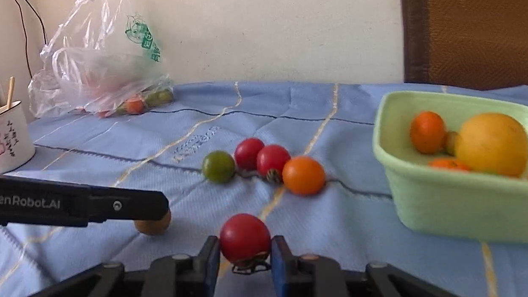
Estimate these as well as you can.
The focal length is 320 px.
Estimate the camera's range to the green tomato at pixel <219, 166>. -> 0.257 meters
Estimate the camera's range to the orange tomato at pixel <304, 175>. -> 0.225 meters
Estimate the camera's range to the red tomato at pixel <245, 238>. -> 0.139 meters
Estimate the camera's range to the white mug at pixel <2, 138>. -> 0.353 meters
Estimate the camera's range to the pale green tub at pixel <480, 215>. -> 0.139 meters
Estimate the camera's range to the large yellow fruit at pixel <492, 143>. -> 0.162 meters
